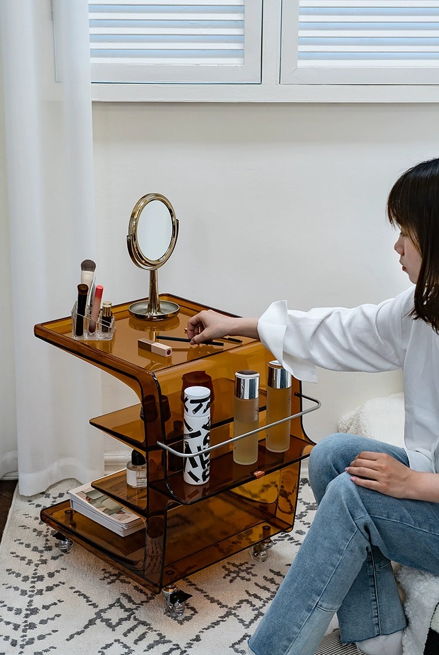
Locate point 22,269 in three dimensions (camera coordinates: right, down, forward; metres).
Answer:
(-0.47, -0.14, 1.71)

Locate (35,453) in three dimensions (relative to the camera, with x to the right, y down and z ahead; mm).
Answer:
(-467, 321, 1839)

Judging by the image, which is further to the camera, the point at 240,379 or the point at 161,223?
the point at 161,223

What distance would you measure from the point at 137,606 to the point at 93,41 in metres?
1.27

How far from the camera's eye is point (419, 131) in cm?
182

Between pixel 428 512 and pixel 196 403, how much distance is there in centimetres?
43

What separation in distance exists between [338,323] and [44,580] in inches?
32.2

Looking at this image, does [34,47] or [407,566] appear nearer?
[407,566]

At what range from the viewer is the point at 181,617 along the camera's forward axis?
4.60ft

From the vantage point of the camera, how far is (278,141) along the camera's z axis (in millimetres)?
1797

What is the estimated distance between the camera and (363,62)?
5.76 feet

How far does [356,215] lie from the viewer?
1862mm

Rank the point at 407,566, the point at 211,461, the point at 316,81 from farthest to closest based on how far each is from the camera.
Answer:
the point at 316,81 > the point at 211,461 > the point at 407,566

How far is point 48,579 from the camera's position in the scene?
4.97 feet

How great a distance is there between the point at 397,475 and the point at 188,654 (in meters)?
0.53

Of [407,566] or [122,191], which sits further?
[122,191]

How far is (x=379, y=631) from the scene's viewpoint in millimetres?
1190

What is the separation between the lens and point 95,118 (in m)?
1.75

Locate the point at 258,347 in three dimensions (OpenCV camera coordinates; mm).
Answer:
(79, 40, 1471)

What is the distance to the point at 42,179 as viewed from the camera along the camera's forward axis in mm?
1709

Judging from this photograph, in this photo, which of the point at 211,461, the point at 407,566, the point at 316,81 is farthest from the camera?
the point at 316,81

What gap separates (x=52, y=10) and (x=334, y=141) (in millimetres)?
732

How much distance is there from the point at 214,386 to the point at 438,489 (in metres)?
0.48
